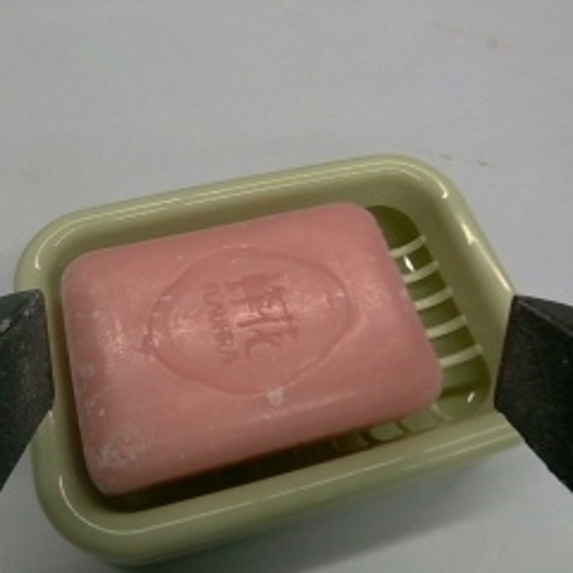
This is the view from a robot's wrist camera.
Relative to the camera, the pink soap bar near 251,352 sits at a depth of 11 cm.
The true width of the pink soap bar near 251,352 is 5 cm.
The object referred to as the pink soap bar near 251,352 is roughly 8 cm long.
